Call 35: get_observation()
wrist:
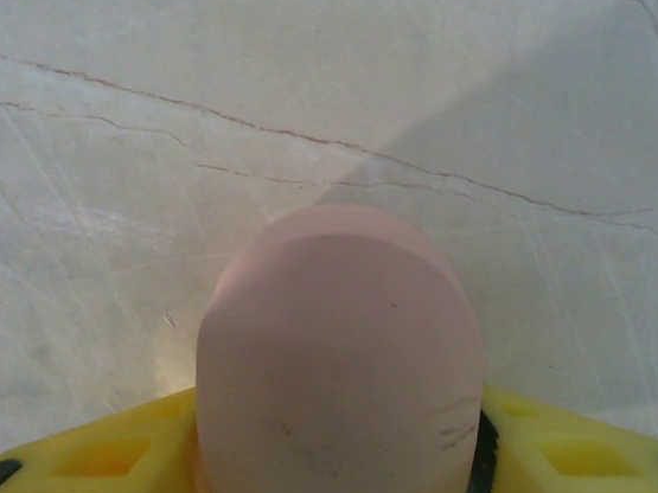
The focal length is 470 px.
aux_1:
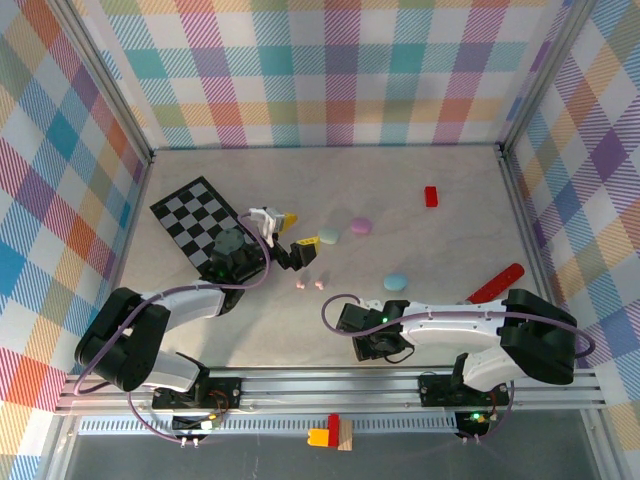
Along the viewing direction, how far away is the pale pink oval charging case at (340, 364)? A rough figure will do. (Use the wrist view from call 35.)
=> Roughly 61 mm from the viewpoint.
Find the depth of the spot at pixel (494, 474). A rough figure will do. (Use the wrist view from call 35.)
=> Looks like 73 mm.
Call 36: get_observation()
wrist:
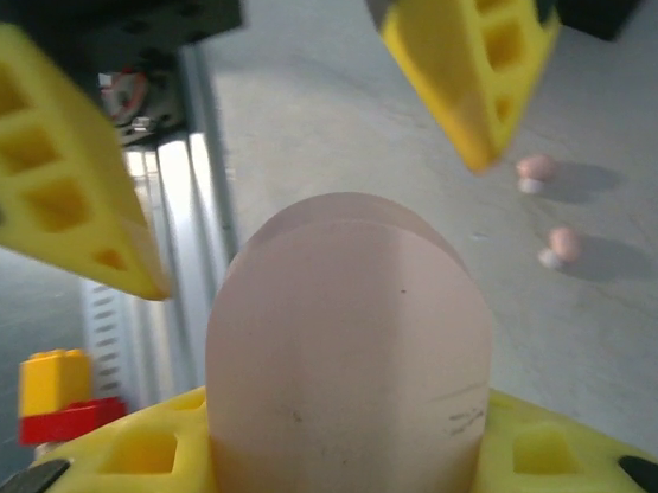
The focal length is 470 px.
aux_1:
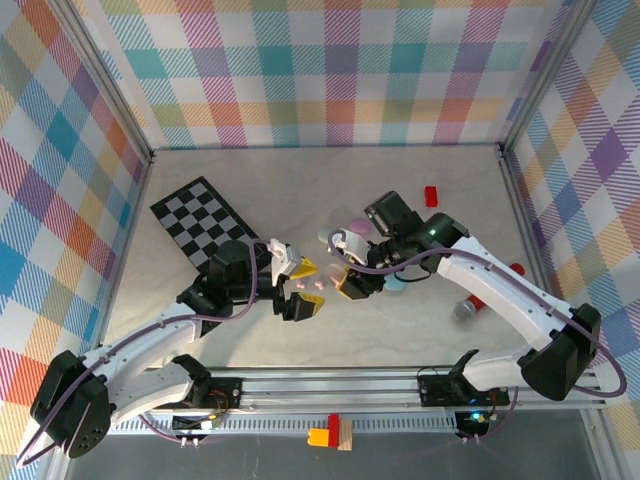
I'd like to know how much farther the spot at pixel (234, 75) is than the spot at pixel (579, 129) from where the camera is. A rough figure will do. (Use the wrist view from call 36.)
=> 86 mm behind.
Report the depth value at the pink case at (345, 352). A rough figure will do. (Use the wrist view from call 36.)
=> Looks like 60 mm.
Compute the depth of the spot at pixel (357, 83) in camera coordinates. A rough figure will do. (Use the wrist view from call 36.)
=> Approximately 351 mm.
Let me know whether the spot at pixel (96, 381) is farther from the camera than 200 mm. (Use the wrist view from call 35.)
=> no
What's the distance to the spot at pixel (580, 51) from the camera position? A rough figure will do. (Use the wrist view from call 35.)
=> Estimated at 71 mm.
